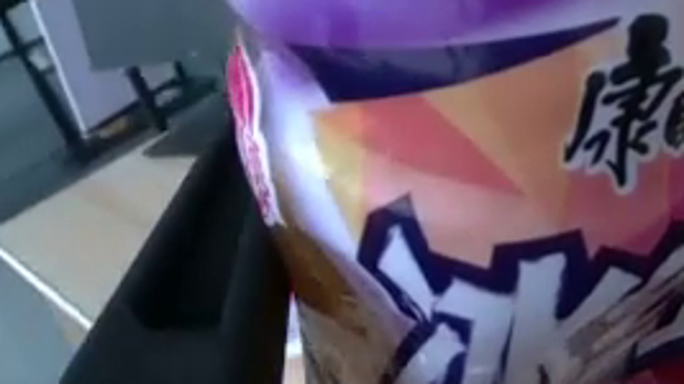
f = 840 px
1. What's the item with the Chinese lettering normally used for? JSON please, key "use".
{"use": "holding a drink"}
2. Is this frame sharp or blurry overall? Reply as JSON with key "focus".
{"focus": "blurry"}
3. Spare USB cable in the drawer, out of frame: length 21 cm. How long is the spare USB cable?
The spare USB cable is 21 cm long.
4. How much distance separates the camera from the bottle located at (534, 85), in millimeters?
Roughly 65 mm.
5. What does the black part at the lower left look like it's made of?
Probably black plastic
